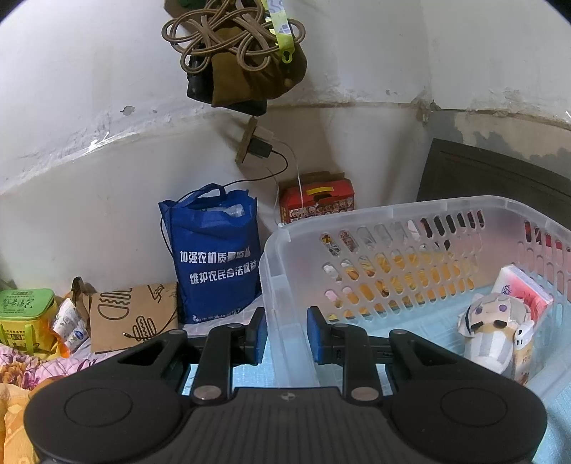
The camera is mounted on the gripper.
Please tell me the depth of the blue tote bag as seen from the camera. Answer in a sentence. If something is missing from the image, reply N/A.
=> Measured from the camera, the blue tote bag is 68.2 cm away.
